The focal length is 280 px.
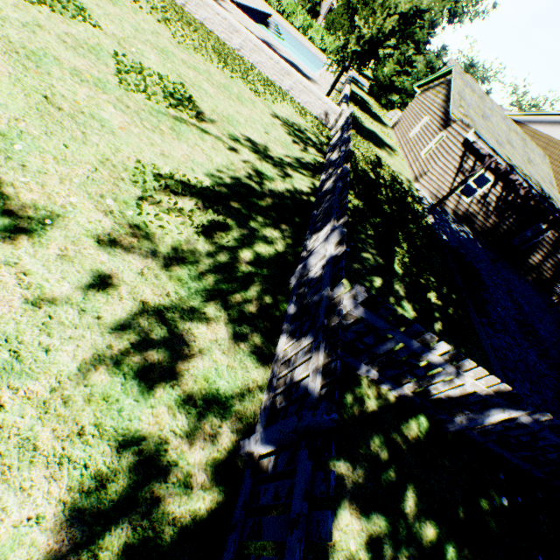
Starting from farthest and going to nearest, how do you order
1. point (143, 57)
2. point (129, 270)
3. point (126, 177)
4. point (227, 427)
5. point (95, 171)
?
point (143, 57) > point (126, 177) > point (95, 171) > point (129, 270) > point (227, 427)

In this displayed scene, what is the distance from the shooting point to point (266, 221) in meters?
5.27

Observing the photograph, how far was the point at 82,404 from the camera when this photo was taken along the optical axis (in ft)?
7.31

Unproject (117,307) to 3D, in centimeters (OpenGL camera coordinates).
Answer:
(-164, -28, -283)

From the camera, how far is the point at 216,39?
1097 cm

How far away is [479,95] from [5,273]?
27.1 metres

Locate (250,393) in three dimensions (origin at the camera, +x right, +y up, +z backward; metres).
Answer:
(-0.32, -1.24, -3.06)

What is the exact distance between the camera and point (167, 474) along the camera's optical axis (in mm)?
2260

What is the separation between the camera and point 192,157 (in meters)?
5.21

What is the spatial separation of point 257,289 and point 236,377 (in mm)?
1378

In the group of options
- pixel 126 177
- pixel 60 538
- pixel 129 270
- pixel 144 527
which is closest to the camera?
pixel 60 538

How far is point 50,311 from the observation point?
249 centimetres

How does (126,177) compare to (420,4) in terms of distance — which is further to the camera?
(420,4)

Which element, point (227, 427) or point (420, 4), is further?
point (420, 4)

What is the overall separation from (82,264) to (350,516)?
3775mm

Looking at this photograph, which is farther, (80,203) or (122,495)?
(80,203)

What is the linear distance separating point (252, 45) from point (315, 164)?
6.87 metres

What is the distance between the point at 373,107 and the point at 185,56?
28.2 metres

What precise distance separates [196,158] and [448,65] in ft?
250

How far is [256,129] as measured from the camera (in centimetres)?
780

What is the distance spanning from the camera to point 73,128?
3969 millimetres

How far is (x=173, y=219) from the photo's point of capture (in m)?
3.99

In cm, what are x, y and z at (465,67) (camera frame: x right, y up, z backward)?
(3115, 3555, -4691)
